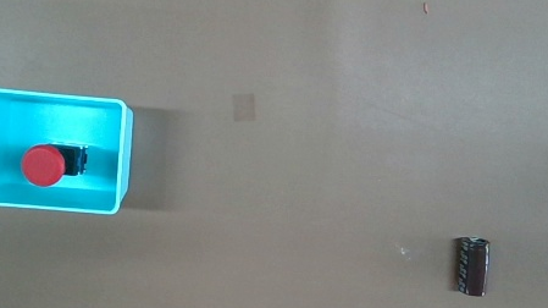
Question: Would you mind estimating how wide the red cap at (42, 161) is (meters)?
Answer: About 0.038 m.

